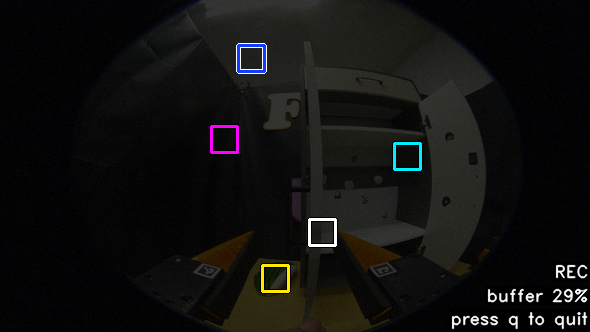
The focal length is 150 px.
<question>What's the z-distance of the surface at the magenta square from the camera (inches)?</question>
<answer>28.3 inches</answer>
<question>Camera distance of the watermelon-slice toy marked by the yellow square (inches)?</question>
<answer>19.0 inches</answer>
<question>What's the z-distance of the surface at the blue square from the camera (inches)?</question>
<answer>54.9 inches</answer>
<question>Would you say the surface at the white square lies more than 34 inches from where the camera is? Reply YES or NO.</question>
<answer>NO</answer>
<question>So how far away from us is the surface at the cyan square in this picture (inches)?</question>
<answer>22.6 inches</answer>
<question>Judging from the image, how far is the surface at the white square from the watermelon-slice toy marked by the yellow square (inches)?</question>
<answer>12.7 inches</answer>
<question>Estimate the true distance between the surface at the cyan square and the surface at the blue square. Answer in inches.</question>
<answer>79.3 inches</answer>
